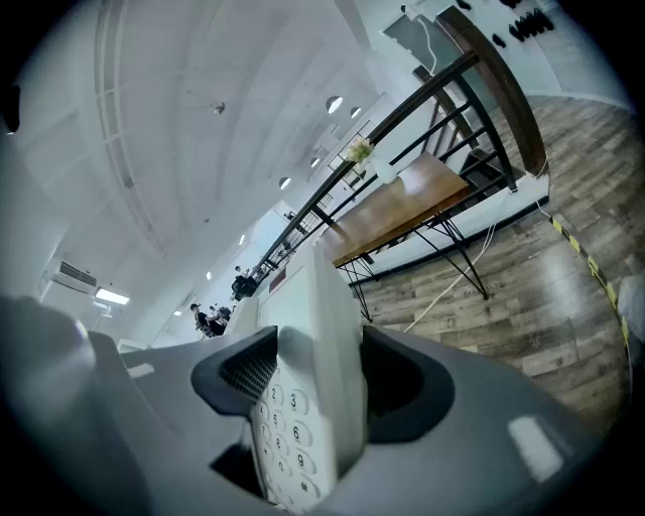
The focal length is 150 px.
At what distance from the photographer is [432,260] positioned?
138.8cm

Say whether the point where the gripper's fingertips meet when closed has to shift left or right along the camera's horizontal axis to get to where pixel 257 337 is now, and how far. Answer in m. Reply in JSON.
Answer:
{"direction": "left", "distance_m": 0.027}

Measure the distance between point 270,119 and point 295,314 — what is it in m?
5.615

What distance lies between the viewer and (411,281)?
1.465 m

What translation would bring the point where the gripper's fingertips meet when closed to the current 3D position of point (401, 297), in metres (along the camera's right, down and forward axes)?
(0.836, 0.371, 1.334)

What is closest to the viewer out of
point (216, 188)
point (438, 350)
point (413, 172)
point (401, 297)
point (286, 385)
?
point (438, 350)

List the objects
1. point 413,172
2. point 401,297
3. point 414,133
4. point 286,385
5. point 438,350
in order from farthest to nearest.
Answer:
point 414,133 > point 401,297 > point 413,172 > point 286,385 > point 438,350

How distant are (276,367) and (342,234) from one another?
1.103 metres

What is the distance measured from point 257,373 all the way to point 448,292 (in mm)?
1515

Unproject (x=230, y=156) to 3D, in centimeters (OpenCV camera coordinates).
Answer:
(-275.8, -303.9, 372.1)

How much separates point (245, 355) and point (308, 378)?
1.32 inches

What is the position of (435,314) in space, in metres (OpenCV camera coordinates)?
(0.948, 0.482, 1.044)

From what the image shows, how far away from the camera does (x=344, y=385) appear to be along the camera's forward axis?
6.1 centimetres

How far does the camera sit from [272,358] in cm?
8.4

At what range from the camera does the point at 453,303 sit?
0.974m

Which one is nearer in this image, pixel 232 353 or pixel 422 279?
pixel 232 353

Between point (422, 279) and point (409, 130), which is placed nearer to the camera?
point (422, 279)

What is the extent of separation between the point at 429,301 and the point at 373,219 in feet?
3.129

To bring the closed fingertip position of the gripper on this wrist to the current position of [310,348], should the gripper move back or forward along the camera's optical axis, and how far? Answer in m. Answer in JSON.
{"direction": "back", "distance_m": 0.036}

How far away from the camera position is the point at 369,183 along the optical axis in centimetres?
129.6

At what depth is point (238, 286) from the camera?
3120 millimetres

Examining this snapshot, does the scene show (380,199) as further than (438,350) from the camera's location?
Yes

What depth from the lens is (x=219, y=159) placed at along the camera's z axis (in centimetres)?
352.7

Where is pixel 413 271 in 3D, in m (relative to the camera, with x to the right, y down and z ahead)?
(1.016, 0.162, 1.523)

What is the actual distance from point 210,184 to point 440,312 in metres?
5.939

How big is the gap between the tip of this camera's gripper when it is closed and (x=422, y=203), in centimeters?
68.7

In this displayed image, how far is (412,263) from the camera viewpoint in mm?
1542
